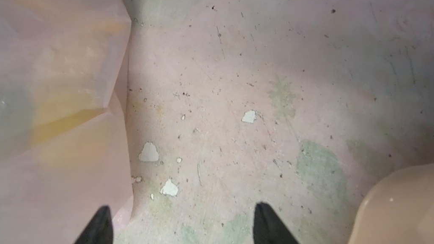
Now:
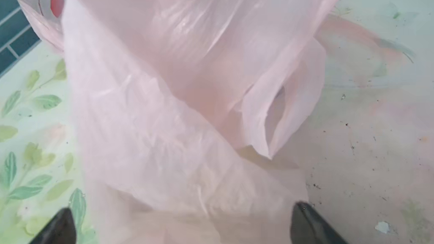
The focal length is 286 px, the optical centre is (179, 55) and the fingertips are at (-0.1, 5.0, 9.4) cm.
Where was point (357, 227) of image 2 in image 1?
[225, 125]
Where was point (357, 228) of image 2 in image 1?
[225, 126]
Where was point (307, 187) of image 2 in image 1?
[176, 99]
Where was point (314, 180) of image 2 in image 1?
[183, 88]
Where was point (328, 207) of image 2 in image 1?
[198, 113]
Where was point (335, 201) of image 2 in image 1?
[204, 103]
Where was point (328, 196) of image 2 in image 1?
[197, 100]
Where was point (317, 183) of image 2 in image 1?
[186, 90]
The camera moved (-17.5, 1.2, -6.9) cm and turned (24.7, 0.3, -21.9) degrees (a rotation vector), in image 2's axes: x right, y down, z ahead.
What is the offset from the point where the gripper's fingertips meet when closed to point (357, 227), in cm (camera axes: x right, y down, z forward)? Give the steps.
Same point in image 1: (225, 125)
Lens distortion: small
Without the rotation = (225, 125) rotated by (-24.7, -0.3, 21.9) degrees = (170, 295)
Disparity in x = 170 - 357 = -187 px
Pixels from centre = 170 - 179 = -9 px
Depth = (focal length * move right - pixels from centre * move ahead) / disparity = (286 * (-17.5) - (-9) * (-6.9)) / (-187) = (-5005 - 62.1) / (-187) = -5067.1 / (-187) = 27.1 cm
Right of the camera ~ 16.9 cm
Down from the camera ~ 15.2 cm
From the fingertips = (right, down, depth) - fingertips = (16.9, 15.2, 27.1) - (-0.1, 5.0, 9.4) = (17.0, 10.2, 17.7) cm
Between the fingers? no
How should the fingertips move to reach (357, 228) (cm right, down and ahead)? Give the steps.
Same point in image 1: (225, 126)
Lens distortion: small
Without the rotation = (225, 126) rotated by (-24.7, -0.3, 21.9) degrees = (170, 297)
Disparity in x = 170 - 357 = -187 px
Pixels from centre = 170 - 179 = -9 px
Depth = (focal length * move right - pixels from centre * move ahead) / disparity = (286 * (-17.5) - (-9) * (-6.9)) / (-187) = (-5005 - 62.1) / (-187) = -5067.1 / (-187) = 27.1 cm
Right of the camera ~ 16.9 cm
Down from the camera ~ 15.4 cm
From the fingertips = (right, down, depth) - fingertips = (16.9, 15.4, 27.1) - (-0.1, 5.0, 9.4) = (17.0, 10.4, 17.7) cm
Between the fingers? no
